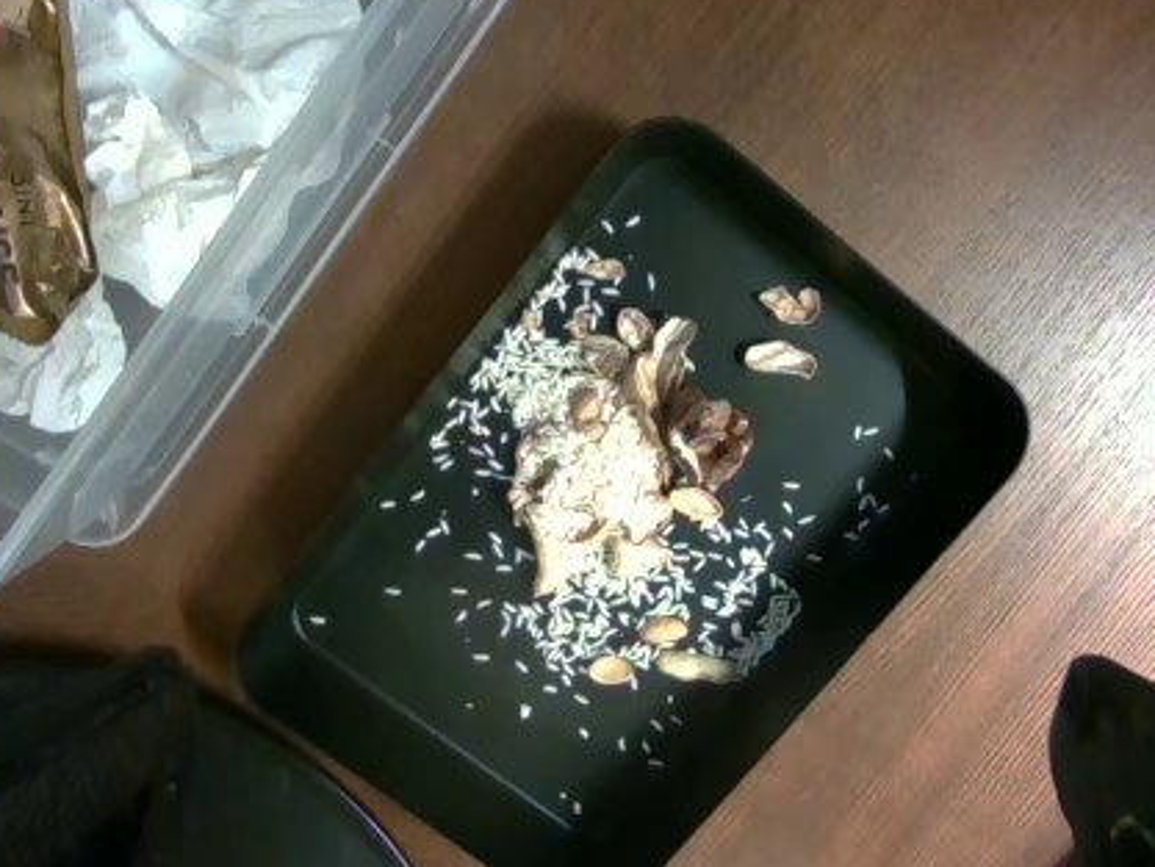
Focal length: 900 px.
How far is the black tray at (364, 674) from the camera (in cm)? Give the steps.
Real span ≈ 27.9 cm
Edge pixels: (417, 812), (855, 255)
Span in pixels = √((855 − 417)² + (812 − 255)²) = 709 px
Depth = focal length × real span / span in pixels = 900 × 27.9 / 709 = 35.4 cm
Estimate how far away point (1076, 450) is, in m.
0.37
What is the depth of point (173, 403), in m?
0.35
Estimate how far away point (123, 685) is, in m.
0.08
